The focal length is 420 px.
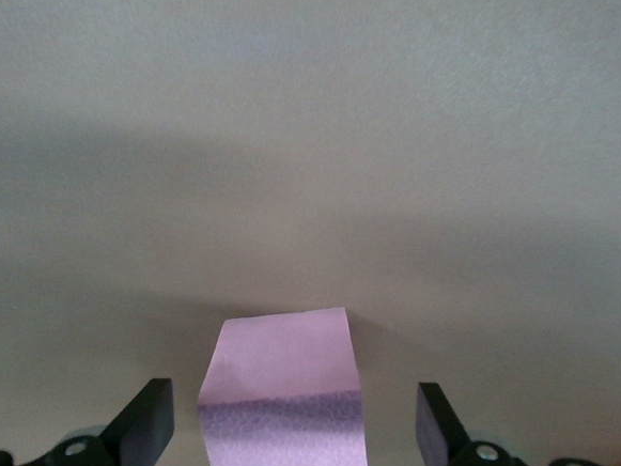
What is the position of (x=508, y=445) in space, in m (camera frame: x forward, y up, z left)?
(0.222, -0.118, -0.110)

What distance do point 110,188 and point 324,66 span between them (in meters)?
0.105

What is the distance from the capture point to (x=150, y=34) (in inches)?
6.49

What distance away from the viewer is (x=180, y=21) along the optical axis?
0.536 ft

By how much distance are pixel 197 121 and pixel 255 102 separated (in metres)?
0.026

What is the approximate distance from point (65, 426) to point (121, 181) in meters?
0.140

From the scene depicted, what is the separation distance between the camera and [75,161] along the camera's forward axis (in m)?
0.179

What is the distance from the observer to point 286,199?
18.3cm

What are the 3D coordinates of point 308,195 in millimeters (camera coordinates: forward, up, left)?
(182, 16, 1)

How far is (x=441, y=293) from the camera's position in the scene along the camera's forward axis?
7.69 inches

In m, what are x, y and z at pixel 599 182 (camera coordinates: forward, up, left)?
(0.180, 0.023, -0.128)

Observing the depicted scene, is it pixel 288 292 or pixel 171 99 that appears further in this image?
pixel 288 292

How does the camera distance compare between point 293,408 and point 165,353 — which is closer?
point 293,408

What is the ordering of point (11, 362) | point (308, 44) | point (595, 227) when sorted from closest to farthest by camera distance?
point (308, 44)
point (595, 227)
point (11, 362)

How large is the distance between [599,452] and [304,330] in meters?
0.190

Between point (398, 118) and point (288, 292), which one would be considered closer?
point (398, 118)

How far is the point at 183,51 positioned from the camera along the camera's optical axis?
0.546ft

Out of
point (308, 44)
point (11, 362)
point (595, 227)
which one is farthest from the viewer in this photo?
point (11, 362)

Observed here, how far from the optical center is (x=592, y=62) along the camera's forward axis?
6.53 inches

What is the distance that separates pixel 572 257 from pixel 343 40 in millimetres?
143

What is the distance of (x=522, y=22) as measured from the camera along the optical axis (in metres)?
0.162

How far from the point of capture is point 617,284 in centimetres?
19.4

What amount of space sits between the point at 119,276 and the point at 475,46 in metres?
0.183
